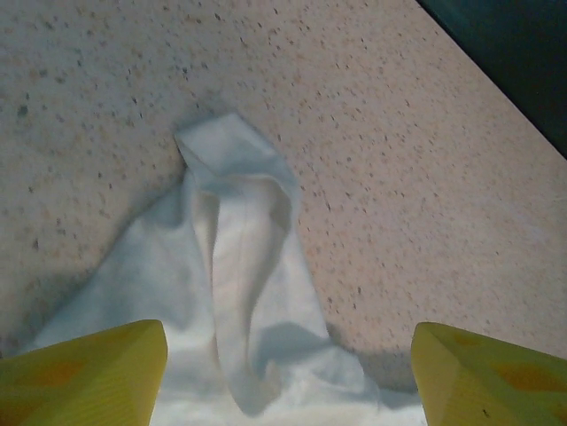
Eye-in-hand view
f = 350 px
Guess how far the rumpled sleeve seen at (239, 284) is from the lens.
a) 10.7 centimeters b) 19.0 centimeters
b
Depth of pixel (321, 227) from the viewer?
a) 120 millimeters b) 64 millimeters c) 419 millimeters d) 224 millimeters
d
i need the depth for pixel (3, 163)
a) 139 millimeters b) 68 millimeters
a
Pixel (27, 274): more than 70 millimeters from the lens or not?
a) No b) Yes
b
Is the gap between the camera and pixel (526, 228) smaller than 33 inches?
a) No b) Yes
b
